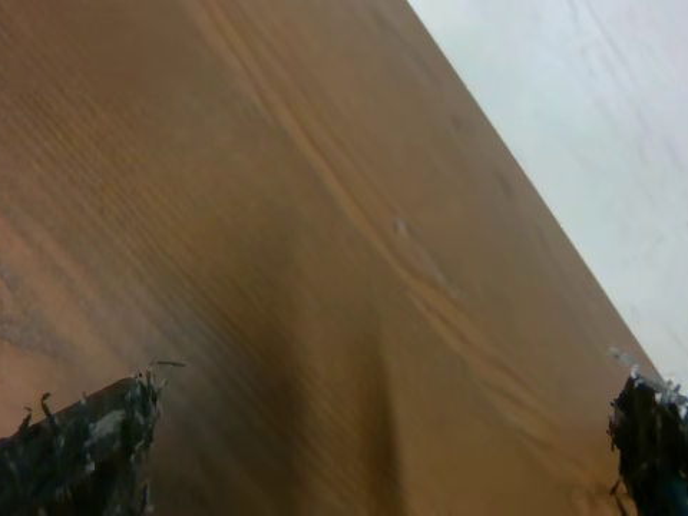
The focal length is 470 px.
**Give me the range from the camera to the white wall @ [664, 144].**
About 20.0 in from the camera.

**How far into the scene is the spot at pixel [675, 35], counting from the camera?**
Around 17.8 in.

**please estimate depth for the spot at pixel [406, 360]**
It's 11.8 in away.

